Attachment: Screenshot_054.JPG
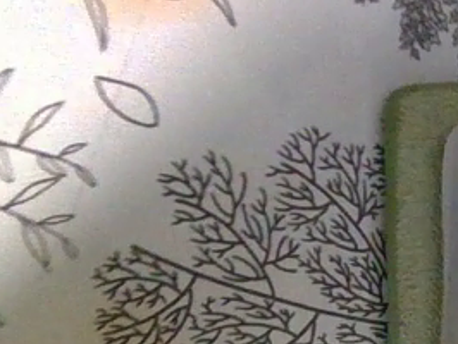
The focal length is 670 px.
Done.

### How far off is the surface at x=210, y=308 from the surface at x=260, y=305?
0.7 cm

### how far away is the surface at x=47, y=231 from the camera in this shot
9.2 cm

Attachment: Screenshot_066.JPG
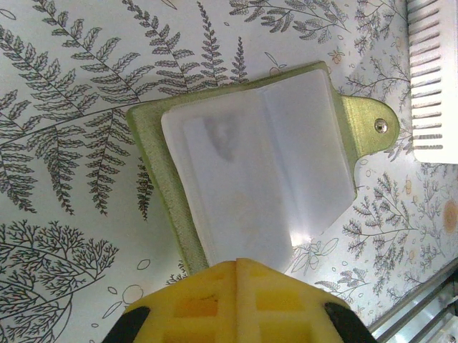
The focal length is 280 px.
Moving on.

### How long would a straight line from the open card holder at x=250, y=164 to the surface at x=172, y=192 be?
4.7 cm

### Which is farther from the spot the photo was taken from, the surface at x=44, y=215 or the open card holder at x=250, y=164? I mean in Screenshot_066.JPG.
the open card holder at x=250, y=164

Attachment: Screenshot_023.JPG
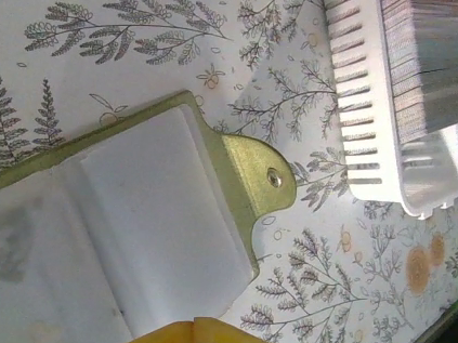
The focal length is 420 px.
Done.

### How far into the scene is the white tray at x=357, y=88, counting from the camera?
28.0 cm

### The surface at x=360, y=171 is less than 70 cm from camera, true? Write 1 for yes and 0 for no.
1

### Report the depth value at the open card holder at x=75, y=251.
14.6 cm

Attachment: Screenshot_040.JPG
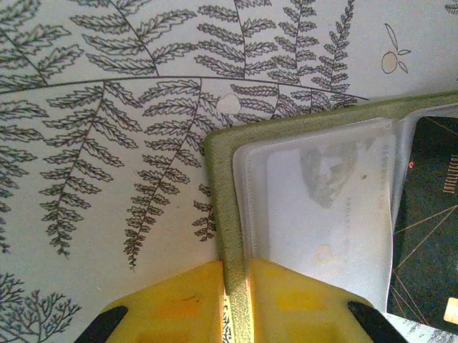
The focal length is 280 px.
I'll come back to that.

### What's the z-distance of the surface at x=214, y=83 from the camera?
7.8 cm

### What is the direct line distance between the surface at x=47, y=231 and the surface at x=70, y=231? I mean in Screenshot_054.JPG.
0.3 cm

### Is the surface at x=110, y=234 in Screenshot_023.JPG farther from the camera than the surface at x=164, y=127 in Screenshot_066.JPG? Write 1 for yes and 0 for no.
1

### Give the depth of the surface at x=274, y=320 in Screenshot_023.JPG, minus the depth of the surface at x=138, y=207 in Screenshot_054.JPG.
14.6 cm

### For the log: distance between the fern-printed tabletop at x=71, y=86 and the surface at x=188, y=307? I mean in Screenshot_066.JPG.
9.7 cm

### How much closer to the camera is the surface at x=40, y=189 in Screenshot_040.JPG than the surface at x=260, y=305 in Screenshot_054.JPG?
3.4 cm

